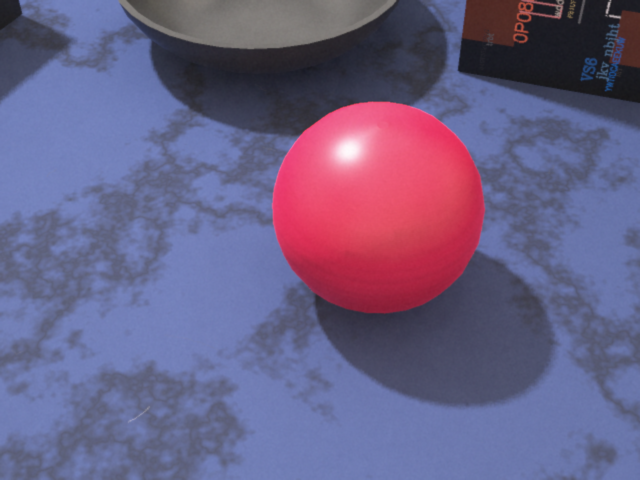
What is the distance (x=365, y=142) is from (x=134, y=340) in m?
0.100

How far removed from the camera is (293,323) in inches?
12.44

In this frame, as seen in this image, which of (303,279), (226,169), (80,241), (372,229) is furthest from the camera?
(226,169)

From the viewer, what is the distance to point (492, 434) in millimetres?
286

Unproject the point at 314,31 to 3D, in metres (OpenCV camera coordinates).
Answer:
(-0.002, -0.093, 0.429)

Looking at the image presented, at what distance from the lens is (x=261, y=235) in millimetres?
345

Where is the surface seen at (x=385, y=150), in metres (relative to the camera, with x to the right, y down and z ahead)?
(0.019, -0.026, 0.276)

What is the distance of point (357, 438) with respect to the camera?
0.285m

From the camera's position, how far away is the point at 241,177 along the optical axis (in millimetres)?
367

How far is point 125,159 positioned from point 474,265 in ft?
0.461

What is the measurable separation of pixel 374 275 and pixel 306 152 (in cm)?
4.2

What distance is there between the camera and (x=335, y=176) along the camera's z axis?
0.277 m

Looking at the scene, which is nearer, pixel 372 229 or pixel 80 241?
pixel 372 229

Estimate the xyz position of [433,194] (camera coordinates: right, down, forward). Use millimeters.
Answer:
(32, -13, 276)

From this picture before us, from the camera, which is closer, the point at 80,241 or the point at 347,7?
the point at 80,241

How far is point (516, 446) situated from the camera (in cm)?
28.3

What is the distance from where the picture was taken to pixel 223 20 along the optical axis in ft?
1.429

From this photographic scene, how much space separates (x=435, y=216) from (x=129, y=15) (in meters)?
0.180

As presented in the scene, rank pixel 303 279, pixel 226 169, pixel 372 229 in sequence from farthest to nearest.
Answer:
pixel 226 169, pixel 303 279, pixel 372 229

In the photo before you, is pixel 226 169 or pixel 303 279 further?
pixel 226 169

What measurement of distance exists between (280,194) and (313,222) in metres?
0.018

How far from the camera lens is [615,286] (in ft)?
1.075
